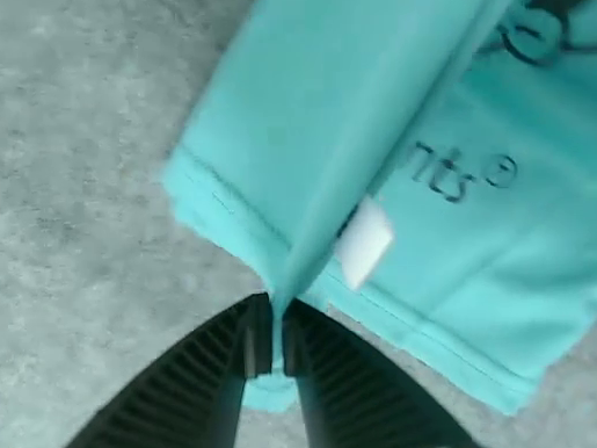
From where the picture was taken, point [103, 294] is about 23.2cm away.
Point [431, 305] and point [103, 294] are 14.2cm apart.
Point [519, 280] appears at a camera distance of 17.1cm.
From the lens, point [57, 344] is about 25.0cm away.
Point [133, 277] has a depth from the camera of 22.5cm.
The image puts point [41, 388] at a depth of 26.4cm.
